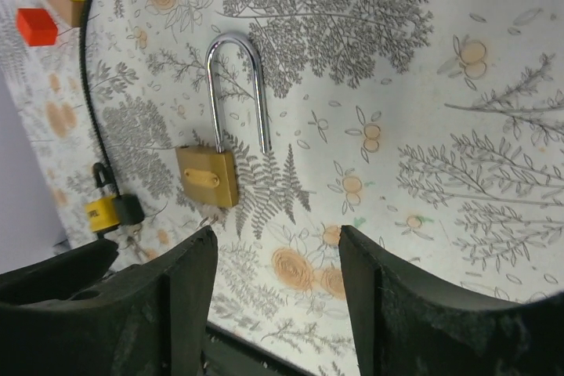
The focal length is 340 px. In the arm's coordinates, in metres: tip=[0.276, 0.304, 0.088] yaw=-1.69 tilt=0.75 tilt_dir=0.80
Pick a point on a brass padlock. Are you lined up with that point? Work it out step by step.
Brass padlock: pixel (206, 162)
Where the gripper would land, going straight down: (358, 174)
Error right in the image ≈ -0.119 m
Error up in the image ≈ -0.013 m, ignoring height (the point only appears above the landing spot because of the viewpoint)
Image right, in the arm's axes = (cos(yaw), sin(yaw)) = (cos(-1.69), sin(-1.69)) = (-0.119, -0.993)
Image up, in the arm's axes = (-sin(yaw), cos(yaw)) = (0.993, -0.119)
Move = error right · image right + error up · image up = -0.119 · (-0.119, -0.993) + (-0.013) · (0.993, -0.119) = (0.001, 0.120) m
Target = tip + move = (0.276, 0.304) + (0.001, 0.120) = (0.277, 0.424) m
Distance to move = √(0.001² + 0.120²) = 0.120 m
Lined up (within 0.02 m)? 0.120 ≥ 0.02, so no
